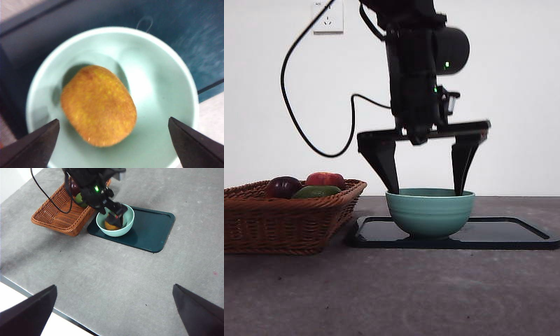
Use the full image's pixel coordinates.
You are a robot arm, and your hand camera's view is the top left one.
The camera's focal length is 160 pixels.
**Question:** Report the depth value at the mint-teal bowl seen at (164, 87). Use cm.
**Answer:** 16.0 cm

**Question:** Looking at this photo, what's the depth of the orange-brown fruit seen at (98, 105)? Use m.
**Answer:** 0.126 m

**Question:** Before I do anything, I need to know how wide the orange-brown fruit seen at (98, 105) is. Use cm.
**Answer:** 5.5 cm

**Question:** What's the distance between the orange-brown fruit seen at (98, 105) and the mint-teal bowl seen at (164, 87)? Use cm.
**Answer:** 7.3 cm

